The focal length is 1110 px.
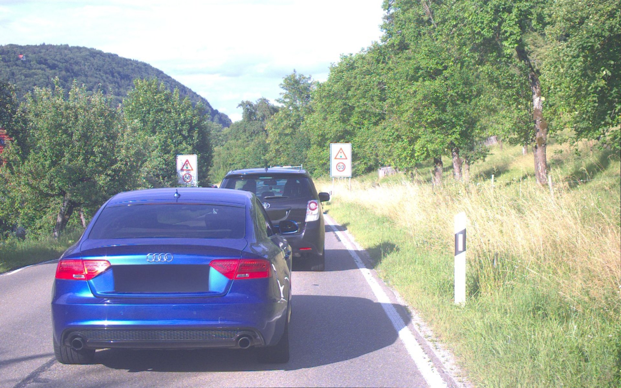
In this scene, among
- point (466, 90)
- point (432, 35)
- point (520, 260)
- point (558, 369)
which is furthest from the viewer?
point (432, 35)

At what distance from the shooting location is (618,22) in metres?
20.7

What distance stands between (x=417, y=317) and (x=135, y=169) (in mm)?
35419

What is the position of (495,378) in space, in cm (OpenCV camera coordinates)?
(133, 133, 786)

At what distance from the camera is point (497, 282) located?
12.7 m

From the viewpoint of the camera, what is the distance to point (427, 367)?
28.8 ft

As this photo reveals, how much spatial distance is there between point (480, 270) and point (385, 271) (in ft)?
13.8

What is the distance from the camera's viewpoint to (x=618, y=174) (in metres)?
29.3

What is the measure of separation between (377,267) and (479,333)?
8.52 meters

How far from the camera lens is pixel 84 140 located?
44202 millimetres

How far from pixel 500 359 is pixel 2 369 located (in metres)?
3.91

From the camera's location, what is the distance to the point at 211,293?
7.76 metres

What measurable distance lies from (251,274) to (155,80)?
222 feet

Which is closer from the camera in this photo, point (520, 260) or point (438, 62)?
point (520, 260)

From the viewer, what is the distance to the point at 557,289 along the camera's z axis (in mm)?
10835

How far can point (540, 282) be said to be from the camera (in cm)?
1122

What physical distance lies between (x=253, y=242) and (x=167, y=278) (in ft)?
2.34

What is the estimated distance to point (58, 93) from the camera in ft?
145

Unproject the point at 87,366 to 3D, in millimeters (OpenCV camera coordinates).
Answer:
(-1678, 1332, 8409)

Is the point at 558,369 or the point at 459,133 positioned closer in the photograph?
the point at 558,369

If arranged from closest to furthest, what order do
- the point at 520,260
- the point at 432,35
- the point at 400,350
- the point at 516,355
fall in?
the point at 516,355, the point at 400,350, the point at 520,260, the point at 432,35

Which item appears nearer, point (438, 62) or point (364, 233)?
point (364, 233)

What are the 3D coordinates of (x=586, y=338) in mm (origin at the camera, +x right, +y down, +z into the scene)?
(2135, 1133, 8514)
